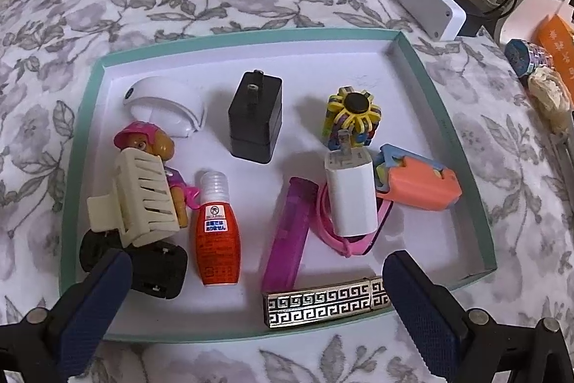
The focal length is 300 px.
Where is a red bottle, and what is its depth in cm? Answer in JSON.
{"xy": [215, 239], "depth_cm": 17.9}
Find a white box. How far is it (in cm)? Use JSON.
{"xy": [426, 5], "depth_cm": 28.4}
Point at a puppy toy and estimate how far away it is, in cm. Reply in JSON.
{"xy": [151, 138], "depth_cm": 19.6}
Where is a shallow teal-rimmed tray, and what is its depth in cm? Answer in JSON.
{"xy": [422, 88], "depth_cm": 23.8}
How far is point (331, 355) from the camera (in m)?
0.163
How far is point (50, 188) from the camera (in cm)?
22.0
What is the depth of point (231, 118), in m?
0.187
